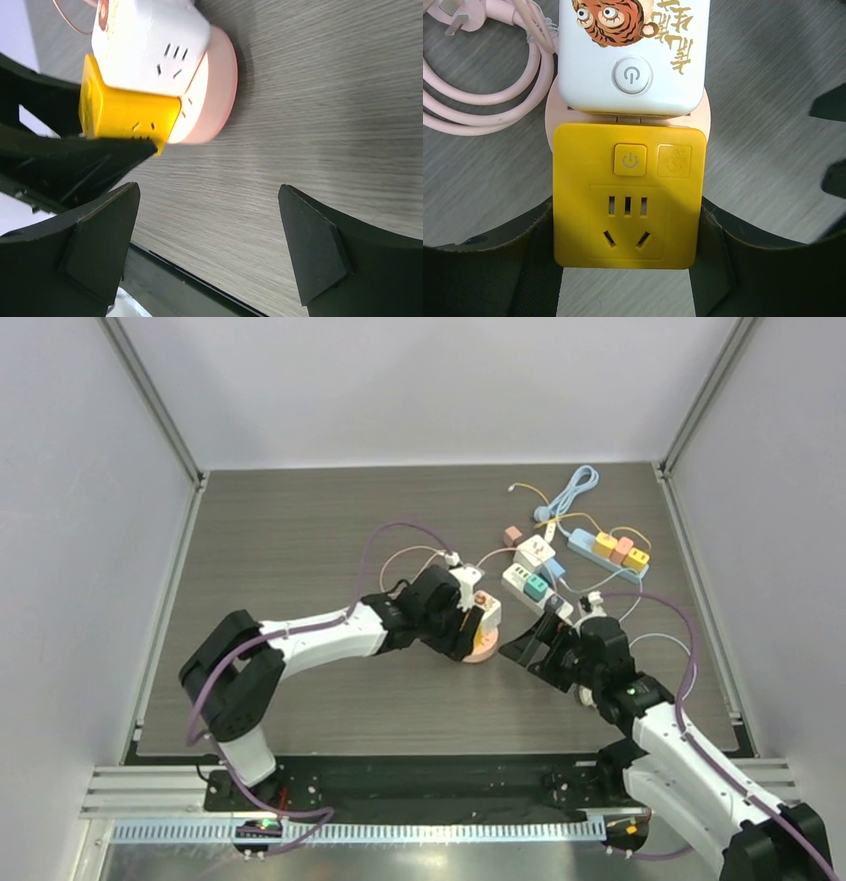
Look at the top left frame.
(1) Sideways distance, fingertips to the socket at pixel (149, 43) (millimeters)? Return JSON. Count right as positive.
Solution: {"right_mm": -34}
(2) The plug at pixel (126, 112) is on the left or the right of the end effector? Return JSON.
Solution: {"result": "left"}
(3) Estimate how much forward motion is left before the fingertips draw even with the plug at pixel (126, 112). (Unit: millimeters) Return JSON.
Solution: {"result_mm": 54}
